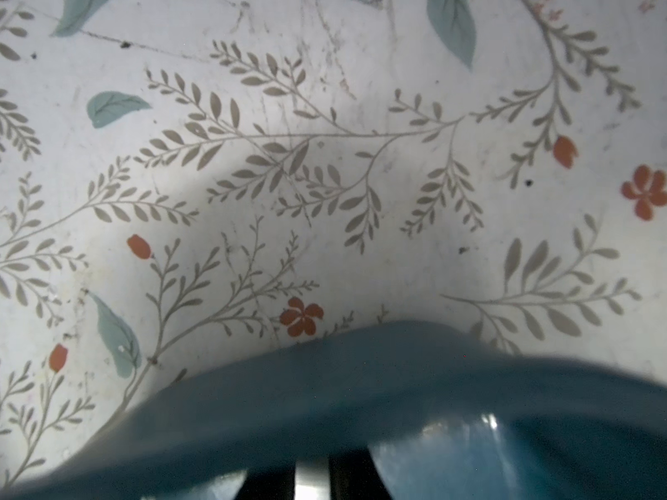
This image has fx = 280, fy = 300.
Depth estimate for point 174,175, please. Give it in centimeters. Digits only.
9.7
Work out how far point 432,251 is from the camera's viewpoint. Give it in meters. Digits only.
0.102
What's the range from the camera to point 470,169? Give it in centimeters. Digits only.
10.2
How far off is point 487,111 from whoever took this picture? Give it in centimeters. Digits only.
10.1
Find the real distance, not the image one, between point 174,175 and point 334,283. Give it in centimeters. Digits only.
6.8
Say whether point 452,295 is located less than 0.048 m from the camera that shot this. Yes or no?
no
